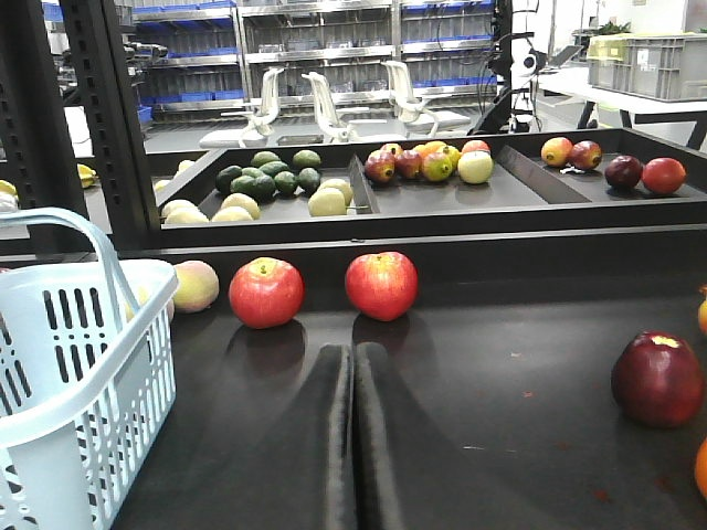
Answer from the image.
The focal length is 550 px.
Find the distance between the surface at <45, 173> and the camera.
~0.846 metres
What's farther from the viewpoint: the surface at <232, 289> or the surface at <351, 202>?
the surface at <351, 202>
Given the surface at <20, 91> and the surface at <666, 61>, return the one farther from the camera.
the surface at <666, 61>
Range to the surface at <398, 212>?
~1.162 metres
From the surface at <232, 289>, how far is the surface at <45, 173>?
~0.376 metres
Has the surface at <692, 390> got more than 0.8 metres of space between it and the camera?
no
